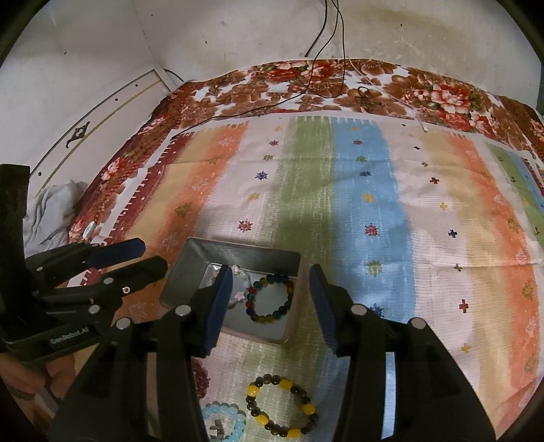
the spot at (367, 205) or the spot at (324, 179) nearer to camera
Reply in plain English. It's the spot at (367, 205).
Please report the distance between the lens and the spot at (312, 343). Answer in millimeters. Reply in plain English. That's 200 mm.
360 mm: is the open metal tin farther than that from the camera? Nope.
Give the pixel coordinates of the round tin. I can't tell, because I don't see any round tin.
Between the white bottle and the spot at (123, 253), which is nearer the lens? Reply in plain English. I'd need a view that shows the white bottle, and this one doesn't.
